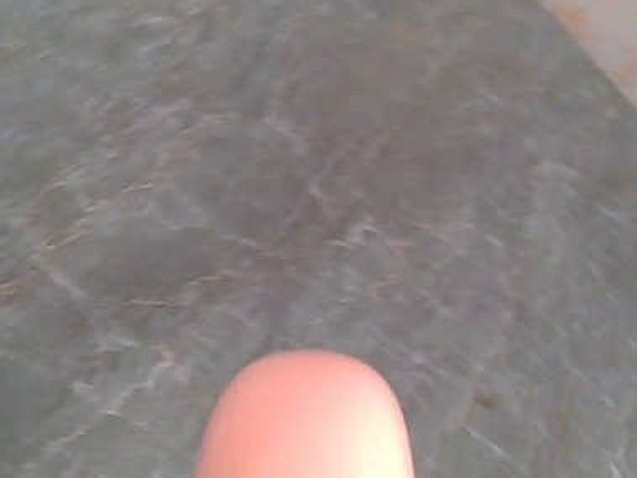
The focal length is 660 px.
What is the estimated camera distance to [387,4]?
46.6 centimetres

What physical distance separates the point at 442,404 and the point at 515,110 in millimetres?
252

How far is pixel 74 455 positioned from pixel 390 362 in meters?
0.144

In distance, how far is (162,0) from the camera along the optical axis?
35.7 centimetres

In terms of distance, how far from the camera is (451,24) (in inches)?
19.49

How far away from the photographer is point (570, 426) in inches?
12.97

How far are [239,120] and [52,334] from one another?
0.151 meters

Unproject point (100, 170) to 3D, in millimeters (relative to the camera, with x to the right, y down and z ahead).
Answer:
(-92, -28, 278)

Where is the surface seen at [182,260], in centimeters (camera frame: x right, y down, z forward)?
(-5.7, 0.9, 27.3)

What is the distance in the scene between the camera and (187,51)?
1.132 ft

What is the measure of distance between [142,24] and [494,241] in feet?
0.730

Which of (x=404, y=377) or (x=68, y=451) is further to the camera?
(x=404, y=377)

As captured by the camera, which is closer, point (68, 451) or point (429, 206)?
point (68, 451)

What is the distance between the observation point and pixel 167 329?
0.828ft

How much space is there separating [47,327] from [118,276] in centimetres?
3.5

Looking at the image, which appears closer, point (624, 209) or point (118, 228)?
point (118, 228)

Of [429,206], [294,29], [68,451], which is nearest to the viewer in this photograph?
[68,451]

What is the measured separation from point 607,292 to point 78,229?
312 millimetres

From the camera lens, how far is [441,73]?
1.485 ft

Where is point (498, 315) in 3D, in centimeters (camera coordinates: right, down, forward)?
(9.4, 4.1, 34.9)

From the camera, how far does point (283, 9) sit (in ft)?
1.328

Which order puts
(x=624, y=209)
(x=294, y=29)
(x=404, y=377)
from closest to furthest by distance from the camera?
(x=404, y=377) → (x=294, y=29) → (x=624, y=209)

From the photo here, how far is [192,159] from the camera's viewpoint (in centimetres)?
30.7
